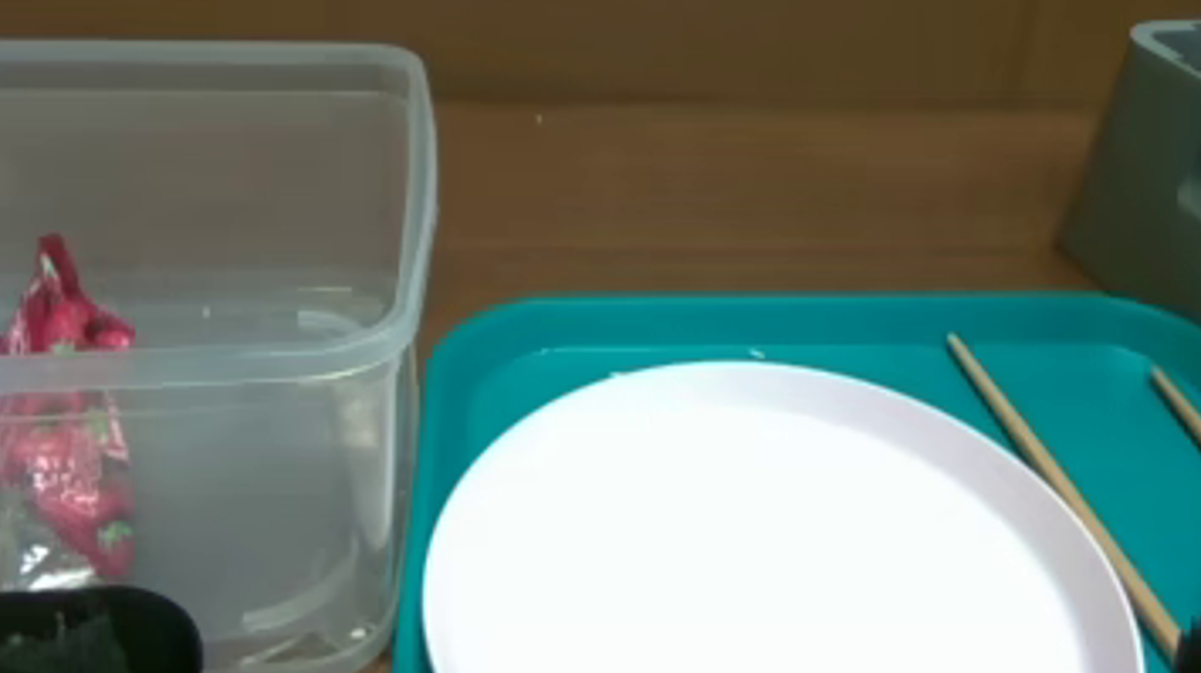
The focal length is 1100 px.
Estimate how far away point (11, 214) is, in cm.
38.5
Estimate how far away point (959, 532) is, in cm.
32.7
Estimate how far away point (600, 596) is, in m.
0.302
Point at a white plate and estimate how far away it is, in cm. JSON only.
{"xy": [789, 664], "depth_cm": 28.9}
